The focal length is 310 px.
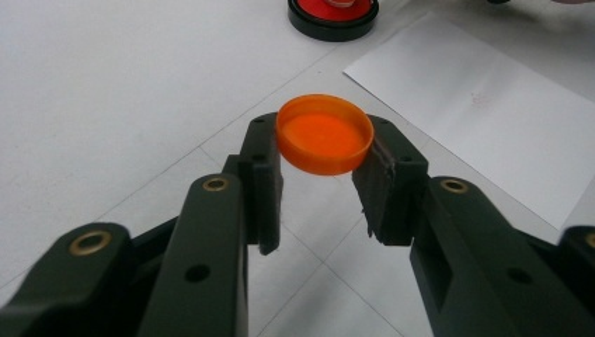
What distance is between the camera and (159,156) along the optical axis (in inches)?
6.55

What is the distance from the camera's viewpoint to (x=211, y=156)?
0.168m

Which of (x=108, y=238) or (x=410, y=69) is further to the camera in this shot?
(x=410, y=69)

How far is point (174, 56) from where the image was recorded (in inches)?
8.19

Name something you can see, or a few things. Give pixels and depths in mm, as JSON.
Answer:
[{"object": "small round orange plastic cap", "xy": [323, 136], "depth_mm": 104}, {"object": "white paper sheet", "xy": [483, 106], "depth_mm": 196}]

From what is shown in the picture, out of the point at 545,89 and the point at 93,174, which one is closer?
the point at 93,174

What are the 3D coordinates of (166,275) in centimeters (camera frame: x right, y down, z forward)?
(-2.3, 1.9, 5.3)

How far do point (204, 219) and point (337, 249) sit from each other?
9.1 cm

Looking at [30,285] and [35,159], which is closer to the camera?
[30,285]

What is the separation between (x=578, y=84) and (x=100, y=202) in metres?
0.309

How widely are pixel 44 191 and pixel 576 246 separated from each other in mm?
206

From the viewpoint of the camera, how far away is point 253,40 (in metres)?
0.220

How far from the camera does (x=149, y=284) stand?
6.6 cm

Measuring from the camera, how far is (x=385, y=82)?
20.3 cm

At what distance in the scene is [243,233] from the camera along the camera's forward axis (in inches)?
2.80

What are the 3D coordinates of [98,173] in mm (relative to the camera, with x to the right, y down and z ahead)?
(-105, 2, 159)

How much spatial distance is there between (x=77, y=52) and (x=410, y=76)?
0.227m

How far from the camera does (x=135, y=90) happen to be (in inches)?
7.50
